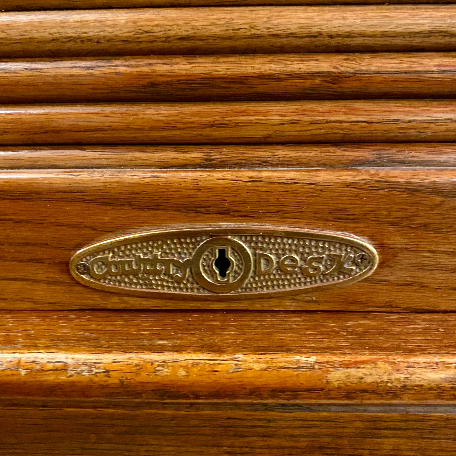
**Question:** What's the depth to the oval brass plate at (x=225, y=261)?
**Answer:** 28.0 centimeters

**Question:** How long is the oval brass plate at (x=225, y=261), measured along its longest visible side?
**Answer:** 11.5 centimeters

